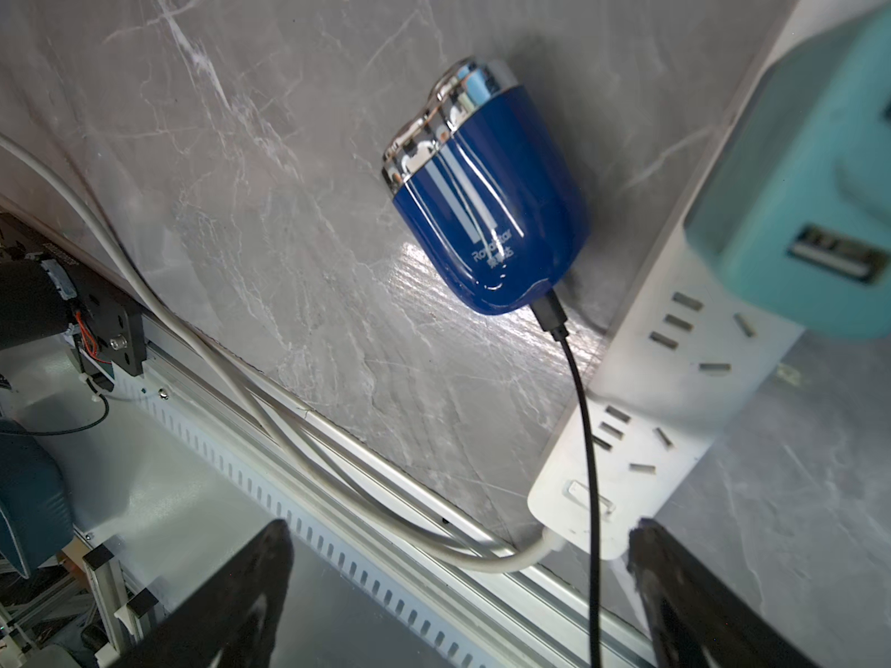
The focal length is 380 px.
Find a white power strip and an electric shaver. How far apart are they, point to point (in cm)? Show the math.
White power strip: at (651, 404), depth ≈ 12.1 cm
Electric shaver: at (489, 202), depth ≈ 11.4 cm
Offset in the image plane ≈ 7.9 cm
Depth offset = 12.1 - 11.4 = 0.7 cm
Distance = √(offset in the image plane² + depth offset²) = √(7.9² + 0.7²) = 7.9 cm
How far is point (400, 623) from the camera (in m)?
0.280
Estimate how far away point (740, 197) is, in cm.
6.4
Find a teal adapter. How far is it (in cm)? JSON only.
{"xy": [807, 173], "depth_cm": 5.2}
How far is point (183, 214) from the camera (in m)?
0.235
